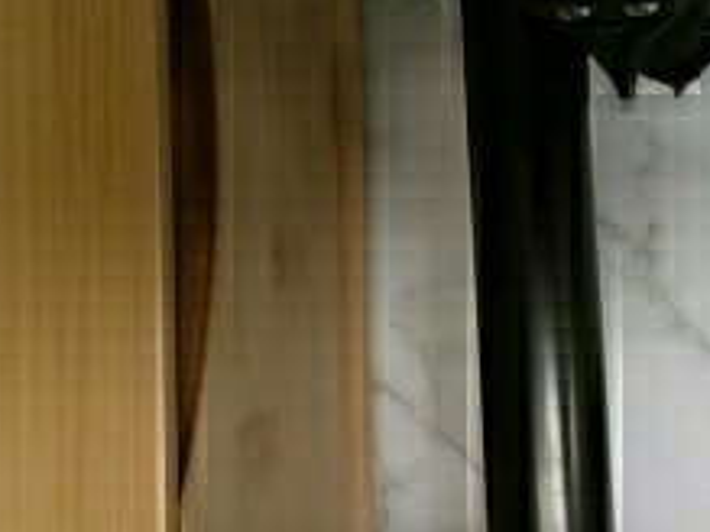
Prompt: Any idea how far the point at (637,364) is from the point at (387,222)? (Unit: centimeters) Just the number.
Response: 7.5

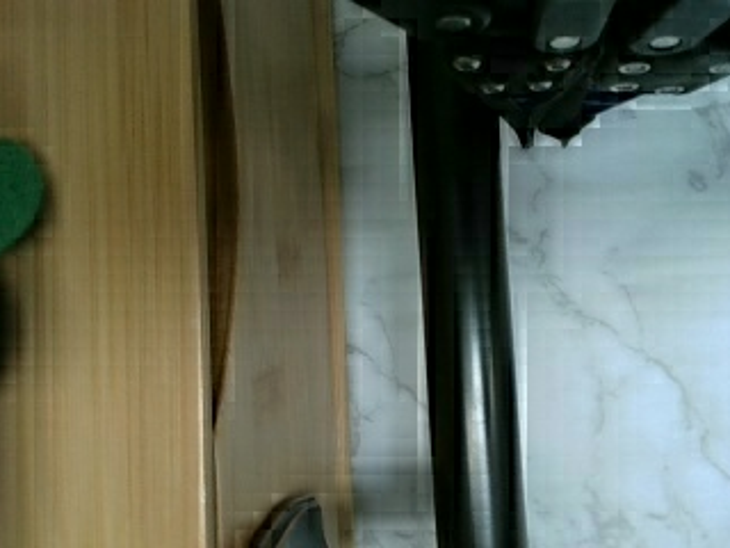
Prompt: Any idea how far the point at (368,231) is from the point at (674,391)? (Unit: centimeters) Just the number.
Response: 12.3

